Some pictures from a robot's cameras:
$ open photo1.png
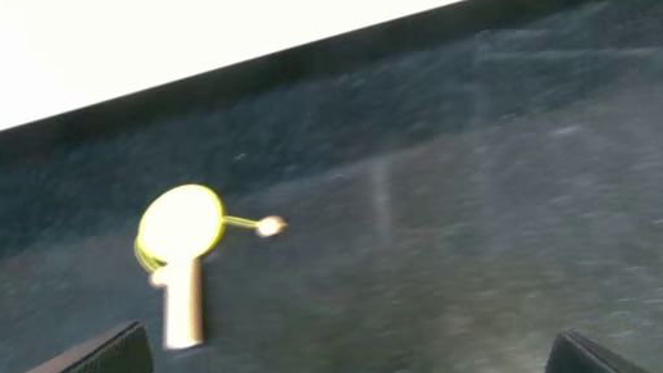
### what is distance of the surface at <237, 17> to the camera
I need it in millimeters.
214mm.

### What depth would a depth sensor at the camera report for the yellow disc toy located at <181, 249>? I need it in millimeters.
268mm.

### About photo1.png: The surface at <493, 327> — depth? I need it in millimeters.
223mm.

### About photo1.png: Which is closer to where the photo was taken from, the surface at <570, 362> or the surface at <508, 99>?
The surface at <570, 362>.

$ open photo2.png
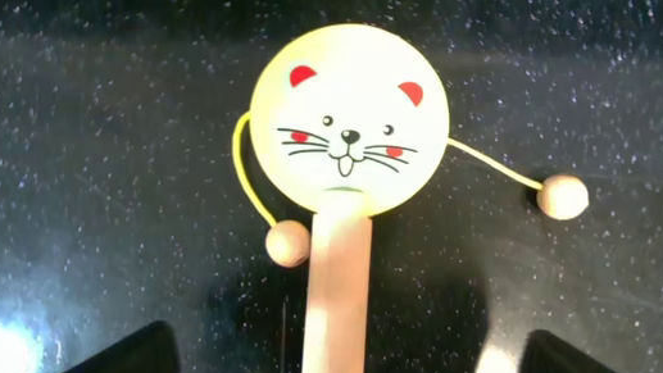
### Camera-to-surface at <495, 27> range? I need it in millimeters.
115mm.

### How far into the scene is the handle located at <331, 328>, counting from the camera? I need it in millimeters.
98mm.

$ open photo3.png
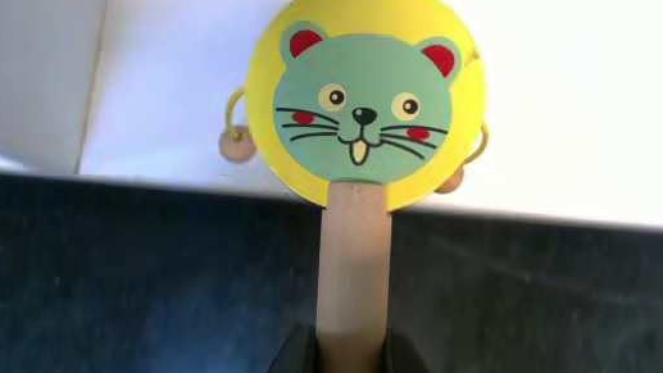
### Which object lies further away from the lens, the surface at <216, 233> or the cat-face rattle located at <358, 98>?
The surface at <216, 233>.

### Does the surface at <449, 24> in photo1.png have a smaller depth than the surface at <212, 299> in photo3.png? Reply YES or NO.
NO.

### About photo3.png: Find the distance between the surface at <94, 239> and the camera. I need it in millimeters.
225mm.

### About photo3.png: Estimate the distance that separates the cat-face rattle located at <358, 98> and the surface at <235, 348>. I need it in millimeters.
183mm.

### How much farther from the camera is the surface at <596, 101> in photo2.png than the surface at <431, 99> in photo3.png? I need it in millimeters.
27mm.

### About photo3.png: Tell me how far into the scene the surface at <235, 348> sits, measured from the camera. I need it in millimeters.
225mm.

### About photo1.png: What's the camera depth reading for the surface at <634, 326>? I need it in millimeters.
212mm.

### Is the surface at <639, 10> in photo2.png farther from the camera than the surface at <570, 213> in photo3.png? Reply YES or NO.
NO.

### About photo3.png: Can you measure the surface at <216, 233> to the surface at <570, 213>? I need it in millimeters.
175mm.

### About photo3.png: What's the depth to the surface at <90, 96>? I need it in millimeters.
148mm.

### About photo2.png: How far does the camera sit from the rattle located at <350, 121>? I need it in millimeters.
99mm.

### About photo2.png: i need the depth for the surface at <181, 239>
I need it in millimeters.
113mm.

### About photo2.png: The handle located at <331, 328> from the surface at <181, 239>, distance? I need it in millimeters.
47mm.

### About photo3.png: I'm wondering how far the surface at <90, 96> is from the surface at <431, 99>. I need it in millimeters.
120mm.

